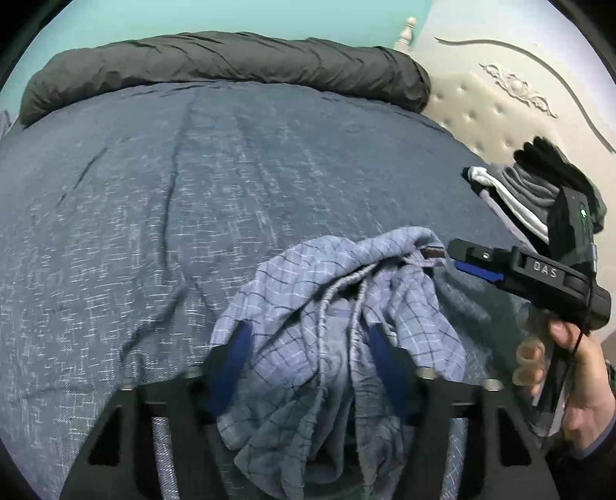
Of the point at x=213, y=286 and the point at x=289, y=167, the one nearer the lens is the point at x=213, y=286.
The extra depth of the point at x=337, y=229 over the point at x=420, y=324 is 102 millimeters.
Of the point at x=357, y=339 and the point at x=364, y=222, the lower depth value goes to the point at x=357, y=339.
